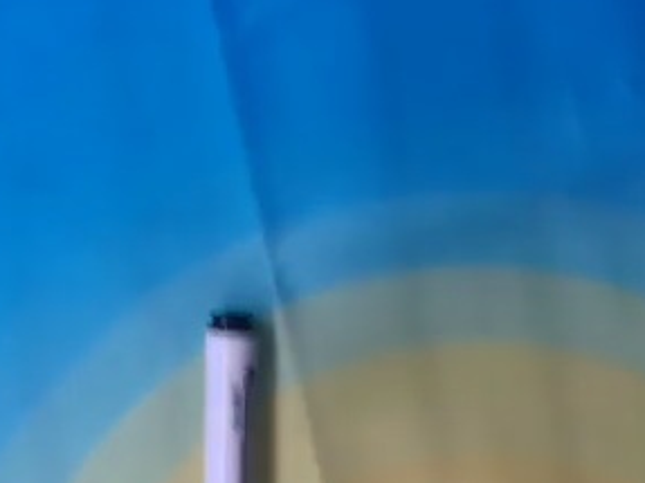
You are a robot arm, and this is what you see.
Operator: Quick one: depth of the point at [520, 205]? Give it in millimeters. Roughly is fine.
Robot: Roughly 317 millimetres.
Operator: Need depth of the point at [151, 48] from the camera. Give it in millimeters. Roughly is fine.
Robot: Roughly 302 millimetres.
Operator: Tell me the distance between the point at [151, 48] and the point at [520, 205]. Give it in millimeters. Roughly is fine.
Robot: Roughly 121 millimetres.
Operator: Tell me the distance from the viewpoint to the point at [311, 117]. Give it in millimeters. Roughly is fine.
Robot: Roughly 308 millimetres.
